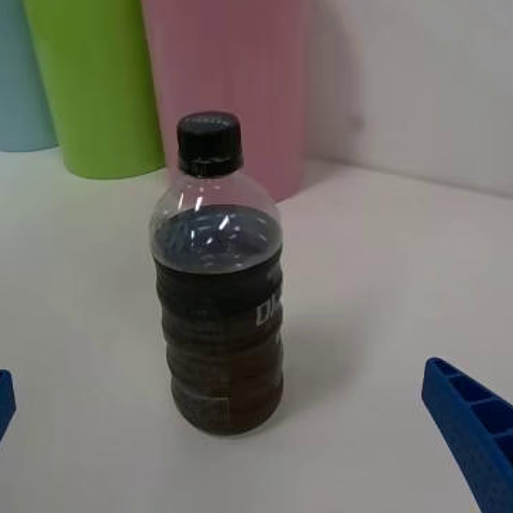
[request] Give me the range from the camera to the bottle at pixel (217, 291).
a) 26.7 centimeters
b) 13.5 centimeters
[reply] a
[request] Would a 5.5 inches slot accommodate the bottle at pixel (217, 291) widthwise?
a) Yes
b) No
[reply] a
